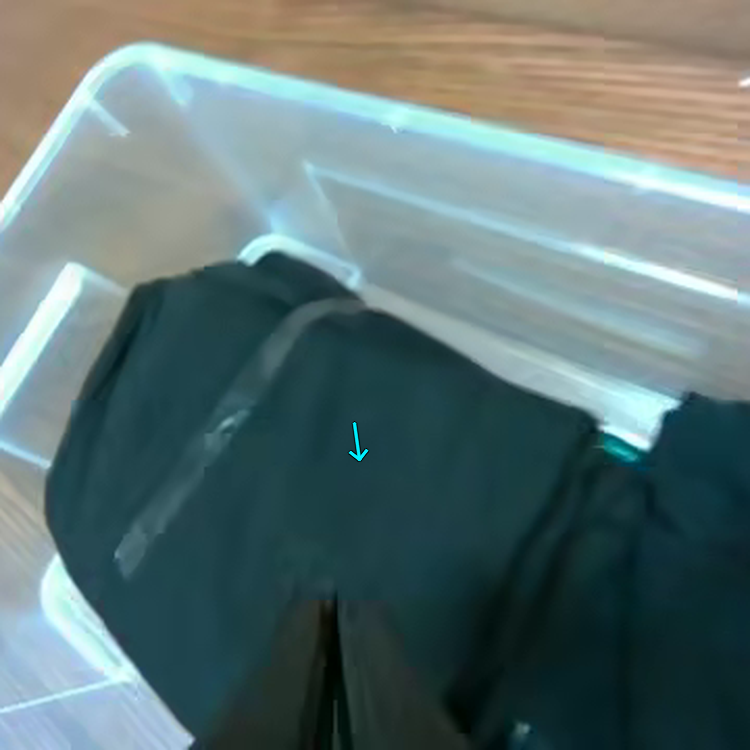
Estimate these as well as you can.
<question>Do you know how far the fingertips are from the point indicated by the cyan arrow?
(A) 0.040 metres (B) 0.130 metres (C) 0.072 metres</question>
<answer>(B)</answer>
